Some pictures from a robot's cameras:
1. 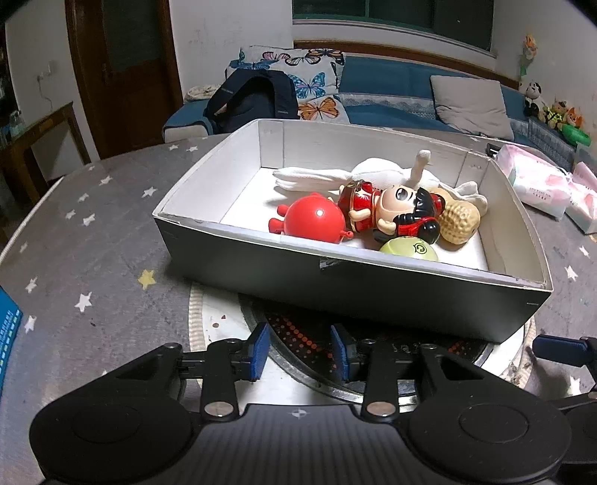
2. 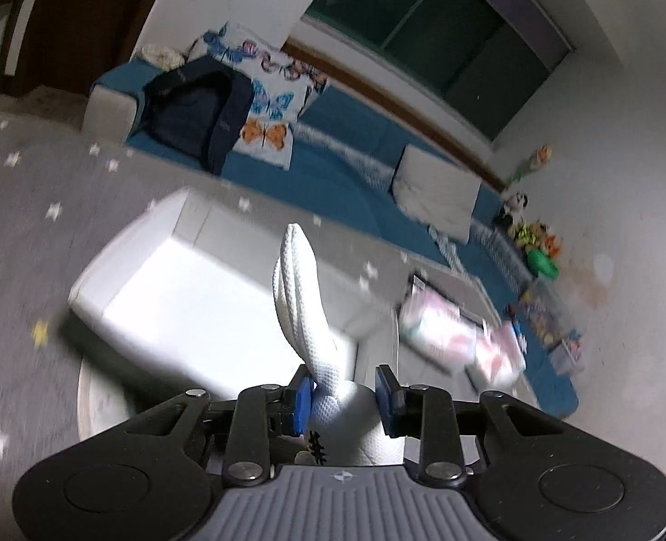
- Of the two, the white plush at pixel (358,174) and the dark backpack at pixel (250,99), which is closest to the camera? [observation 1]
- The white plush
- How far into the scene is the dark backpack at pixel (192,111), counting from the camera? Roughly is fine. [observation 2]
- 103 cm
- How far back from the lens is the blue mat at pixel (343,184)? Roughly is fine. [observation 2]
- 168 cm
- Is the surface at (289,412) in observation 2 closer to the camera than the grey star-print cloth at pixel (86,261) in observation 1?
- Yes
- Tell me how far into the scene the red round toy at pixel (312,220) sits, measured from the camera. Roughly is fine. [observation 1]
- 20 cm
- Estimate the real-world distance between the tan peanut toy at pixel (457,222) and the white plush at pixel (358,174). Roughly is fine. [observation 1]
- 10 cm
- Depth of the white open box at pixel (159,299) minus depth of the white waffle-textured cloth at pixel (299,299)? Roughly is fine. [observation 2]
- 18 cm
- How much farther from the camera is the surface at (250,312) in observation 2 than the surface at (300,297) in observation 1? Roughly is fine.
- 17 cm
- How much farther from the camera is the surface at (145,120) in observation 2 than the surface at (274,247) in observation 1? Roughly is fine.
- 83 cm
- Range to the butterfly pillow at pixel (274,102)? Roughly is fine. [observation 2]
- 139 cm
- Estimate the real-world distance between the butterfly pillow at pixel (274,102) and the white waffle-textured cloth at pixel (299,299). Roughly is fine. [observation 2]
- 149 cm
